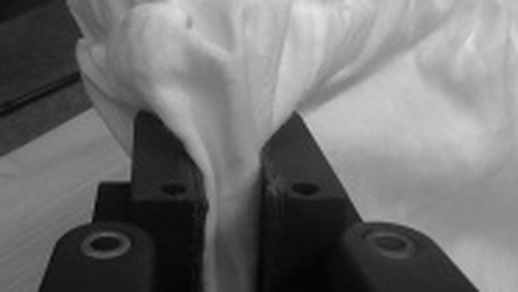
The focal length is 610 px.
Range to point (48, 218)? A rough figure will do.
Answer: 15 in
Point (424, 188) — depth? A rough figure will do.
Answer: 5 in
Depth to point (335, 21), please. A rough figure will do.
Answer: 5 in
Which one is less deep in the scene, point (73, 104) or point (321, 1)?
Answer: point (321, 1)
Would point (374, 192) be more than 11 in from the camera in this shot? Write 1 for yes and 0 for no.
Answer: 0
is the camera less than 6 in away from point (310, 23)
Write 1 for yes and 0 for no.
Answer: 1
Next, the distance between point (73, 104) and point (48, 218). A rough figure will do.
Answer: 41 in
